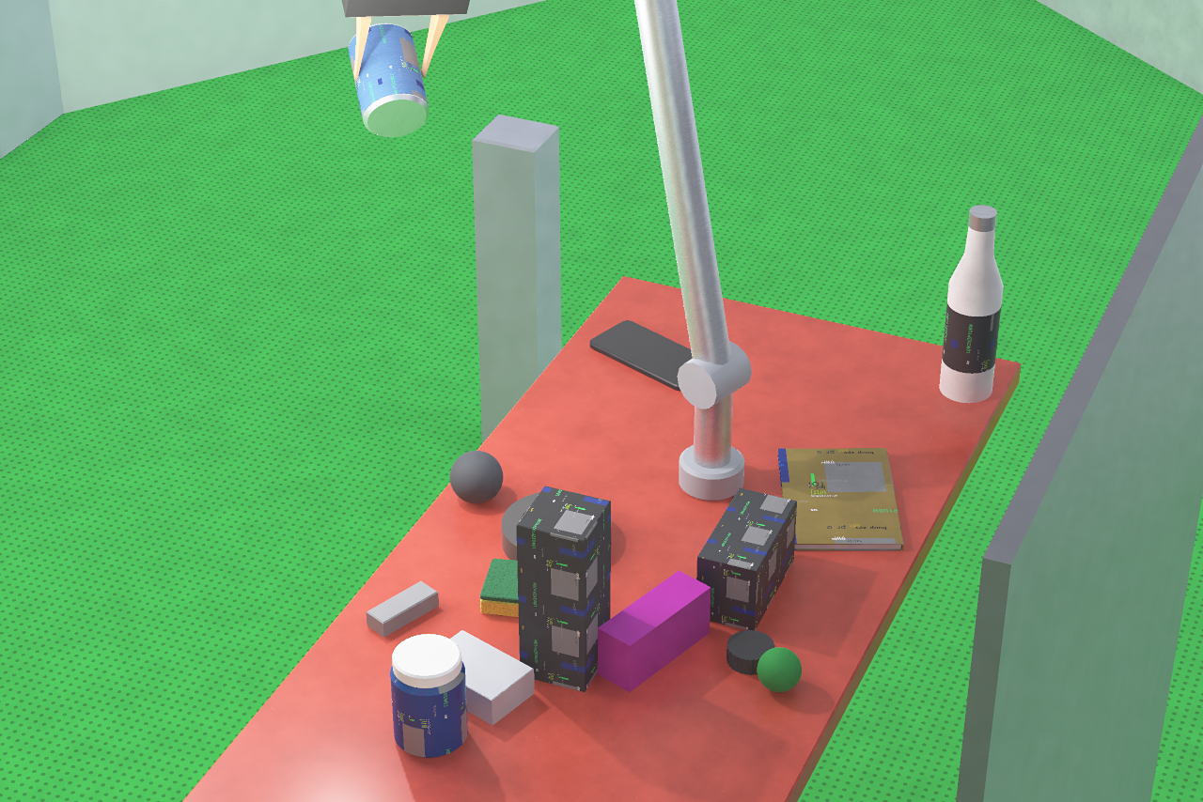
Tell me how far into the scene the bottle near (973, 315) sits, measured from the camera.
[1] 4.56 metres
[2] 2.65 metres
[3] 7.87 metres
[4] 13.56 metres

2

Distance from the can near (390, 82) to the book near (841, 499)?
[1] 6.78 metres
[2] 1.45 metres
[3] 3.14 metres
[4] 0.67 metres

4

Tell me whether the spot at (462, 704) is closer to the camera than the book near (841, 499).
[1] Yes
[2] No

1

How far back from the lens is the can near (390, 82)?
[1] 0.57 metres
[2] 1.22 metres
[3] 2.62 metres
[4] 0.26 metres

3

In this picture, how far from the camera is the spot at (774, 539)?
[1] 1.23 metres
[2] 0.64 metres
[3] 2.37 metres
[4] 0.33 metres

3

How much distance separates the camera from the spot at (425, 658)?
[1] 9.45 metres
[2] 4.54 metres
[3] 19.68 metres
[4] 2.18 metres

4

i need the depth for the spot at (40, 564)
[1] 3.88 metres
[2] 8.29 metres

1

